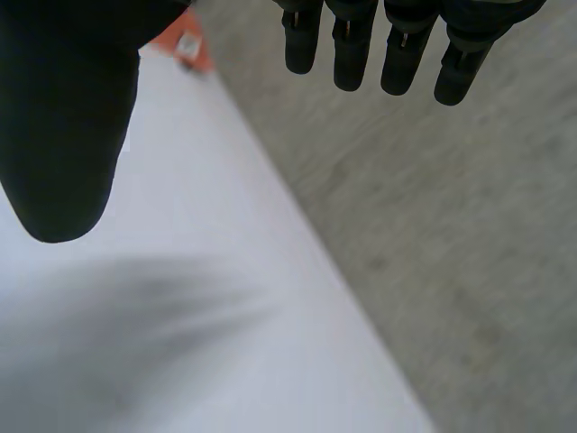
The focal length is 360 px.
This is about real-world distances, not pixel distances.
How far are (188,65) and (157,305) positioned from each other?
555 mm

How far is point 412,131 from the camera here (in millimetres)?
632

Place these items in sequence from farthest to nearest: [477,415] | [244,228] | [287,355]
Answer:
1. [477,415]
2. [244,228]
3. [287,355]

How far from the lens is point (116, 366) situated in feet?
0.685

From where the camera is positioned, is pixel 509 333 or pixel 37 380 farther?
pixel 509 333

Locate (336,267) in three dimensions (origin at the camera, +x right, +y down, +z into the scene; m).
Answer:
(0.097, 0.102, 0.671)

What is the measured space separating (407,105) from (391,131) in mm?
53

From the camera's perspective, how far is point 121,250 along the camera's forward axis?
265 millimetres

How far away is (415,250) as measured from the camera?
0.614 meters

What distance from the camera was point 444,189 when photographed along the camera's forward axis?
60.1cm

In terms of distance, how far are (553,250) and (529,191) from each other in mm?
94

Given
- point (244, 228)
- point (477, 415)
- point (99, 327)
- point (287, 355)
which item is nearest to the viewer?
point (99, 327)

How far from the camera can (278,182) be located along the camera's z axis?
715 millimetres

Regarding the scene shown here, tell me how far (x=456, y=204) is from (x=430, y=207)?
1.63 inches

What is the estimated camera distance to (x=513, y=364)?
1.760ft

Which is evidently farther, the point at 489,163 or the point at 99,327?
the point at 489,163

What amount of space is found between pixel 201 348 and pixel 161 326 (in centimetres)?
3.7

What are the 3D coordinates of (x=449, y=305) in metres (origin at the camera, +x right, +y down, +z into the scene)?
(0.270, 0.151, 0.583)

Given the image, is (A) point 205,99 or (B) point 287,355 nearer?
(B) point 287,355

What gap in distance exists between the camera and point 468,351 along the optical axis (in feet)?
1.852

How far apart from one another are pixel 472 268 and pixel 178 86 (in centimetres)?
56.4

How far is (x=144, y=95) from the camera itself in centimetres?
46.0

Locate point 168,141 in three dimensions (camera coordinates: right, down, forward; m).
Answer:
(-0.143, -0.088, 0.433)
